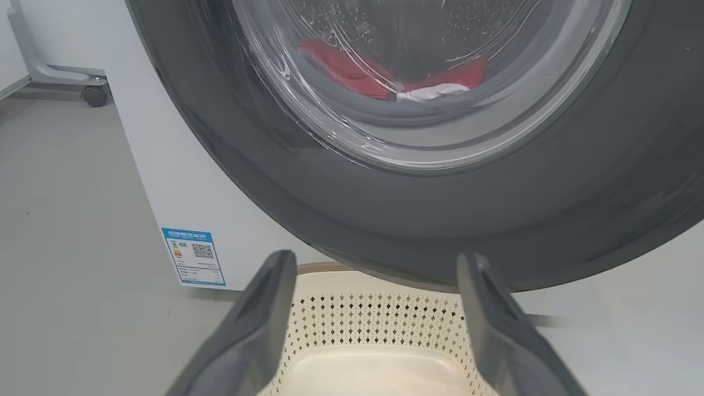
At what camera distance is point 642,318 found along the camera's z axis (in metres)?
0.608

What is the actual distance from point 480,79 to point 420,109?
67 mm

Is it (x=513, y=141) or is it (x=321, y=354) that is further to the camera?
(x=321, y=354)

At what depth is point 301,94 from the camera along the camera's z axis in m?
0.420

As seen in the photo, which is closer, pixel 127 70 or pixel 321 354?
pixel 127 70

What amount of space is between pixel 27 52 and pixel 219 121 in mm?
1047

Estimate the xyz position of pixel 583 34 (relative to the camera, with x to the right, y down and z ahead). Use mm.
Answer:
(200, -141, 341)

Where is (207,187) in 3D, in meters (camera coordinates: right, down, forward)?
(-0.171, -0.011, 0.501)

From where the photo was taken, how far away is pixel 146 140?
47.5 cm

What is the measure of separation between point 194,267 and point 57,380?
21.5cm

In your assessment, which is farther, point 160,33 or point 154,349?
point 154,349

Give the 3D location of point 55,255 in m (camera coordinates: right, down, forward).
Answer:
(-0.497, 0.098, 0.706)

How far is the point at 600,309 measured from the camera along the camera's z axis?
0.621 meters

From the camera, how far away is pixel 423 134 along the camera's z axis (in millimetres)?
423

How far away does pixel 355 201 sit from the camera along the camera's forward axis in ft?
1.351

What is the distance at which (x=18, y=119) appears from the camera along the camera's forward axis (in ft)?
3.656

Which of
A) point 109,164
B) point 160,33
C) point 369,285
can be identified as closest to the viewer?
point 160,33

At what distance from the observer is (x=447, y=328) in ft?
1.712

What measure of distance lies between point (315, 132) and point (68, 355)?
462 millimetres

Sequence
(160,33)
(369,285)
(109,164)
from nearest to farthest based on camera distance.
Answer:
(160,33)
(369,285)
(109,164)

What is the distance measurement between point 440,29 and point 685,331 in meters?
0.611

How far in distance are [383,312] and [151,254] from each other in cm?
42.8

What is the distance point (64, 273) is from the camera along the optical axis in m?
0.675
